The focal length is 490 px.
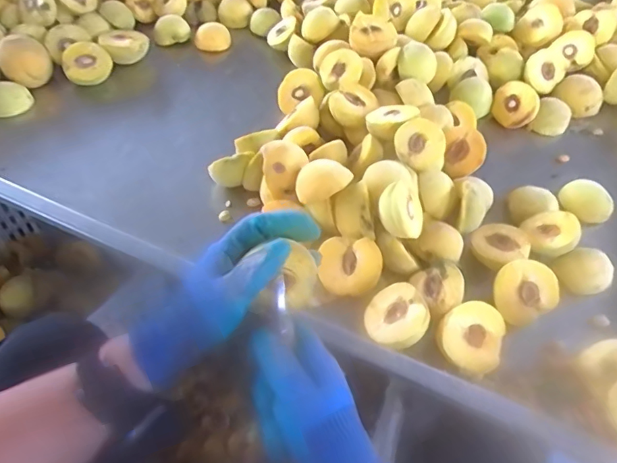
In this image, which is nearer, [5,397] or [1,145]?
[5,397]

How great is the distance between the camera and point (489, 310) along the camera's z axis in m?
0.52

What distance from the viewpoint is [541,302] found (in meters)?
0.55

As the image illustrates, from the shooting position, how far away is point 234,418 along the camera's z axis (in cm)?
64.9

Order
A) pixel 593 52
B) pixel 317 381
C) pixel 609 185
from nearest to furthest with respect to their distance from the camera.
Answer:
pixel 317 381 → pixel 609 185 → pixel 593 52

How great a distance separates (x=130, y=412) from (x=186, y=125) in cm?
47.1

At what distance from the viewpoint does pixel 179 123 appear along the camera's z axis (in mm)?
754

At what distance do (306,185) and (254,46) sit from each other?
0.46 m

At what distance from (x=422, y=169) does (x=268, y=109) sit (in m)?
0.28

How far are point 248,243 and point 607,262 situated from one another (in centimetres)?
44.0

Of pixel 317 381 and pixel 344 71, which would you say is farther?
pixel 344 71

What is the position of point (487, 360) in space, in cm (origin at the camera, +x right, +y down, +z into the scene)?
(18.7, 13.5, 51.3)

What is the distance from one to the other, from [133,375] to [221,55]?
2.235ft

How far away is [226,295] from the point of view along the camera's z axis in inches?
15.70

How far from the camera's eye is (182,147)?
2.393ft

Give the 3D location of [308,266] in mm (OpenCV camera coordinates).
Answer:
(0, 31, 432)

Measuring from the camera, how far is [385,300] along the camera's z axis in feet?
1.77

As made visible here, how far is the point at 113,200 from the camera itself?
26.77 inches

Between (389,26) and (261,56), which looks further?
(261,56)

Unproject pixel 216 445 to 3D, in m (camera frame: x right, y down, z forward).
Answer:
(-0.119, 0.277, 0.637)

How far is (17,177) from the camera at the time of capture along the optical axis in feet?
2.19

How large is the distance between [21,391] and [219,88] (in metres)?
0.54

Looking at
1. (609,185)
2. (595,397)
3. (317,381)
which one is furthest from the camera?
(609,185)
